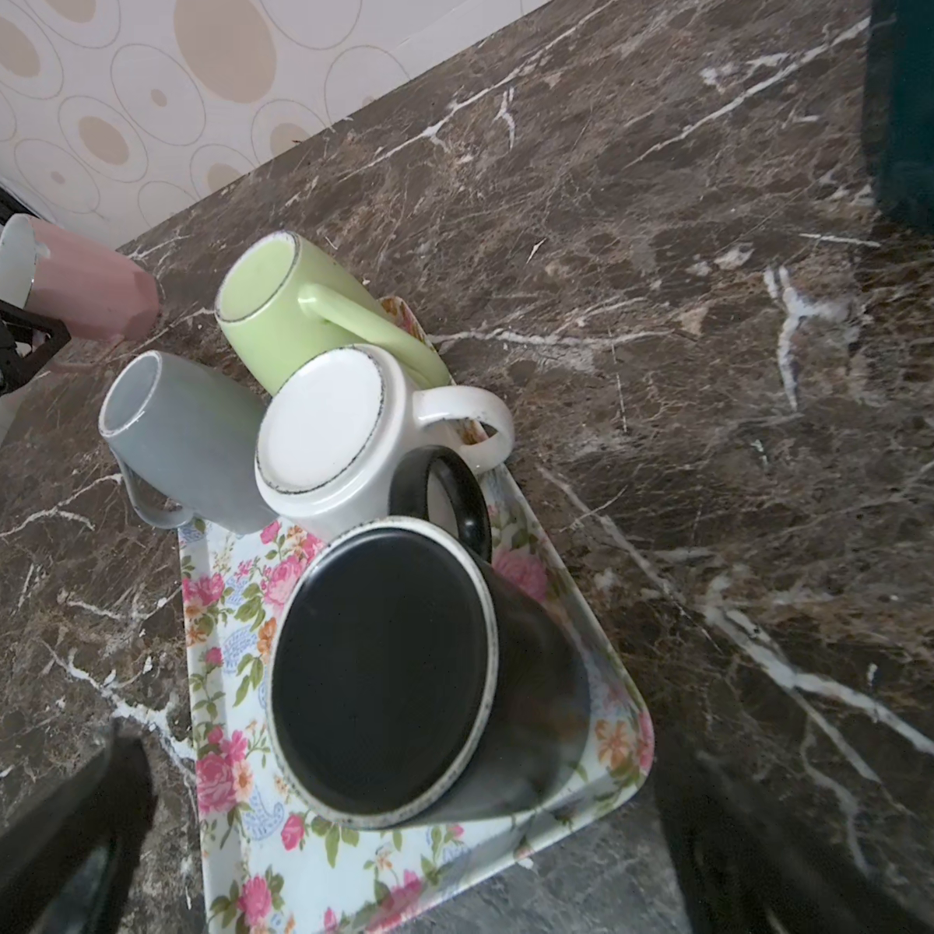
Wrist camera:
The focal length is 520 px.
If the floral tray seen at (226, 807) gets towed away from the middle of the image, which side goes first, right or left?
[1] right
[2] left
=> [2]
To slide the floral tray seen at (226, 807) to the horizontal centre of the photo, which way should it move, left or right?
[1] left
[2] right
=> [2]
